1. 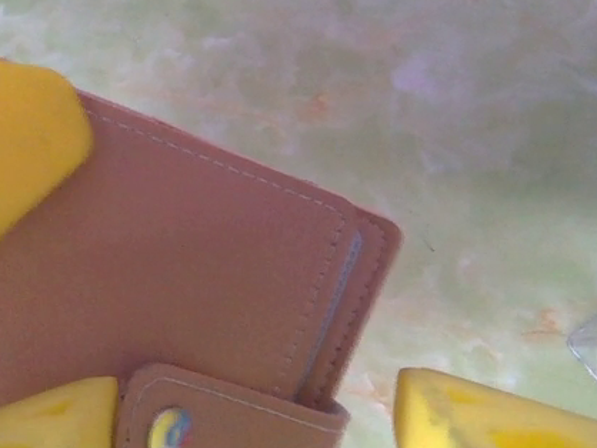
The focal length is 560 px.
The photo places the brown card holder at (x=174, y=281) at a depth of 9.7 cm.
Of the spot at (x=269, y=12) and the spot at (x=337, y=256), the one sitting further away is the spot at (x=269, y=12).
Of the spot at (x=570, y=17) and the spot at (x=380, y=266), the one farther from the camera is the spot at (x=570, y=17).
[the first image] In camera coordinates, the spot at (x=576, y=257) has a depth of 21.3 cm.
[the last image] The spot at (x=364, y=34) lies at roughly 23.8 cm from the camera.
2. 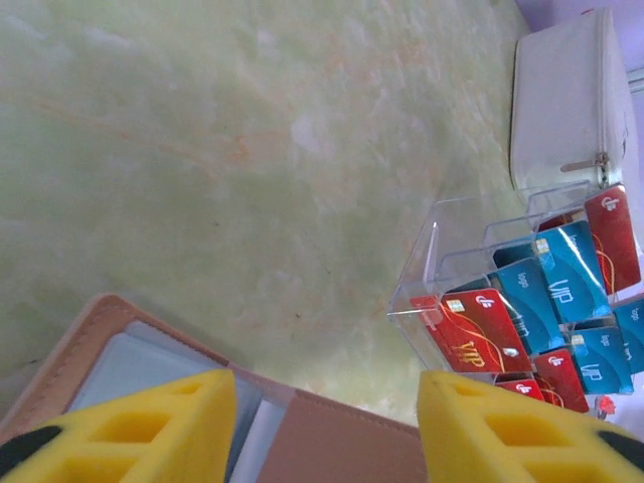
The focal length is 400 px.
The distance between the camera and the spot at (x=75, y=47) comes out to 12.5 cm.
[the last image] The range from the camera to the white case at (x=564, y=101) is 40.5 cm.
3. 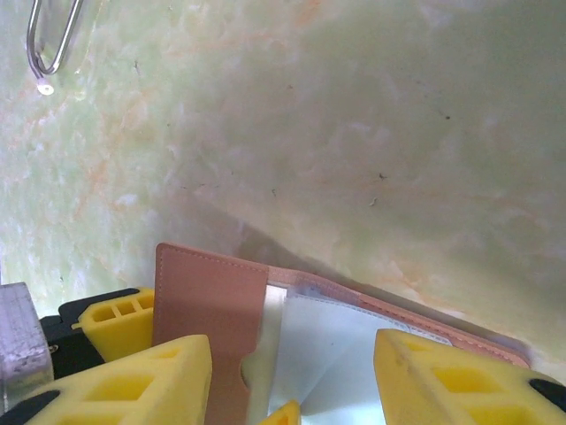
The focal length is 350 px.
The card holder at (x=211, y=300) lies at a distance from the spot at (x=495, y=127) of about 13.5 cm.
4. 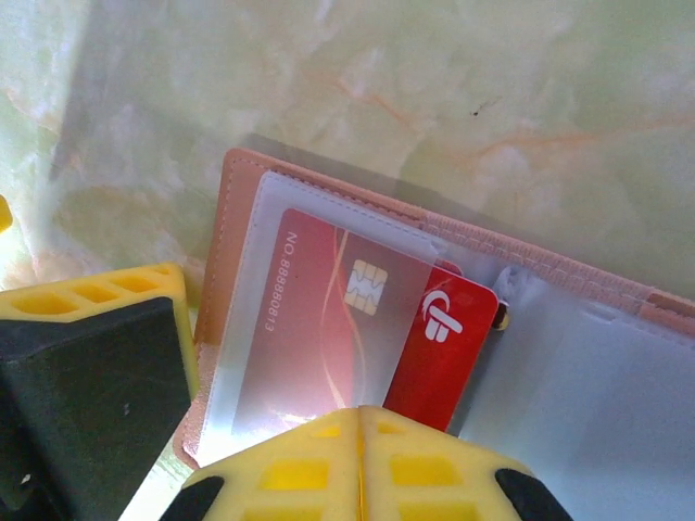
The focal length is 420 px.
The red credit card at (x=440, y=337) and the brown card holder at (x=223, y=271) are 6.9 cm apart.
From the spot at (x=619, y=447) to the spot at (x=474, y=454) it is 3.2 cm.
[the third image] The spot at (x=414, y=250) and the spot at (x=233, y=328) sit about 9.1 cm from each other.
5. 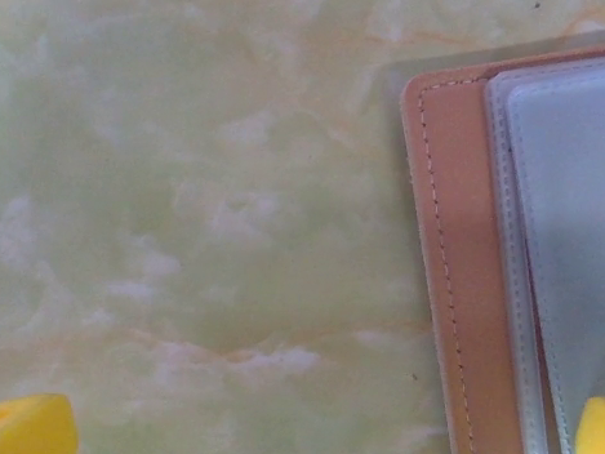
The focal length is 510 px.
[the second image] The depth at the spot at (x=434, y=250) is 26.6 cm.
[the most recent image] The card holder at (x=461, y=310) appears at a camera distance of 10.0 cm.
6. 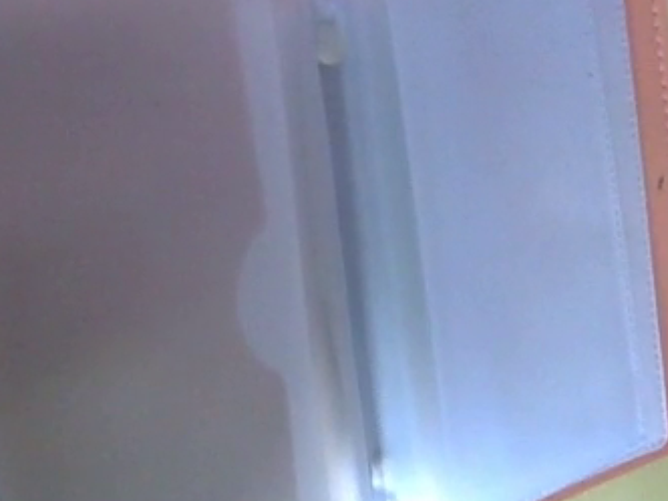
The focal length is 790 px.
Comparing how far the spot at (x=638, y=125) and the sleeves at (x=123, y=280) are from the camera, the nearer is the sleeves at (x=123, y=280).
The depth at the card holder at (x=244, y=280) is 12.0 cm.
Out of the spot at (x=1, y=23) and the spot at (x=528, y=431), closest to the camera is the spot at (x=1, y=23).
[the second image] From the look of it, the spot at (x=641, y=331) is 28.7 cm from the camera.
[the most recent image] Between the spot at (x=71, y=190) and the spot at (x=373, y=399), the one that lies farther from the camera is the spot at (x=373, y=399).
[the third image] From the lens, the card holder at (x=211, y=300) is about 16.4 cm away.
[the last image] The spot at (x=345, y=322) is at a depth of 13.0 cm.
